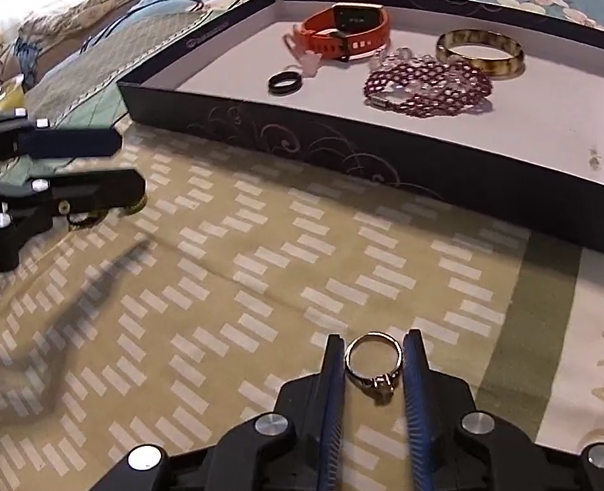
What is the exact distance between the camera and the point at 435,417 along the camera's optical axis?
0.263 ft

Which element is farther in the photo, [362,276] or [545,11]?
[545,11]

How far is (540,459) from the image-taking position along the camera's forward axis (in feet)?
0.200

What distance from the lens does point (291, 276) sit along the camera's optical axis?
0.513 ft

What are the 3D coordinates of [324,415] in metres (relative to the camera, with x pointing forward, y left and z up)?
(0.085, -0.004, -0.037)

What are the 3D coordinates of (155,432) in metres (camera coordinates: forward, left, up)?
(0.125, 0.052, -0.062)

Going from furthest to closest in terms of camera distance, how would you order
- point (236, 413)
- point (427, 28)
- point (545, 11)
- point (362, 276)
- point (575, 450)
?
point (545, 11) → point (427, 28) → point (362, 276) → point (236, 413) → point (575, 450)

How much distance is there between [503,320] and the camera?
126 mm

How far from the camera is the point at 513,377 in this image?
11.3cm

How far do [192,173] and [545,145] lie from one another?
0.183 meters

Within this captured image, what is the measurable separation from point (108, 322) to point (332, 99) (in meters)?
0.169

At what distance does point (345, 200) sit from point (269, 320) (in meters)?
0.063

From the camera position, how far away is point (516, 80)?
0.720ft

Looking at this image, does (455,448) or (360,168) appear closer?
(455,448)

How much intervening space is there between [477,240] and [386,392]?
70 millimetres

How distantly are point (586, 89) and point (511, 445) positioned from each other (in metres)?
0.242

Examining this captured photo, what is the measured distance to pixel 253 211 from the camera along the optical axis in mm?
184

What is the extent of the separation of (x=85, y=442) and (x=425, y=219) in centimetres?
15.9

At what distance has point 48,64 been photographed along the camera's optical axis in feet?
5.494

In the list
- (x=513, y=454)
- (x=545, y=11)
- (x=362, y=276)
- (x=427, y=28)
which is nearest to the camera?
(x=513, y=454)

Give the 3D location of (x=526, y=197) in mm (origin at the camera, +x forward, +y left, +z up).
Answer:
(137, -83, 18)

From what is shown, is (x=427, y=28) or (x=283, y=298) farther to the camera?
(x=427, y=28)

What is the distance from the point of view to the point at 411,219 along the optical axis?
163 millimetres
